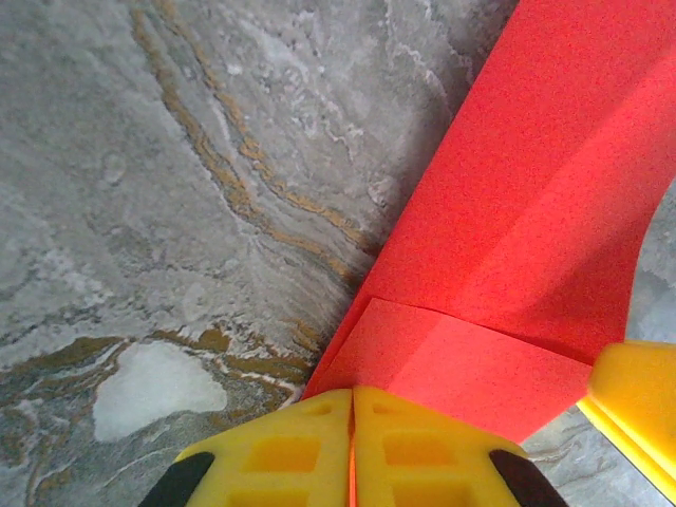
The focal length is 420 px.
Going straight from the creased red paper near (518, 211) to point (342, 251) covers 45 mm.
Going straight from point (612, 126) to point (259, 54) covers 86 mm.
Going straight from point (269, 25) to point (79, 349) covers 56 mm.
Going straight from point (617, 261) to point (592, 32) covers 63 mm.
The creased red paper near (518, 211) sits 96 mm from the camera.
As far as I can tell, point (612, 126) is 99 mm from the camera.
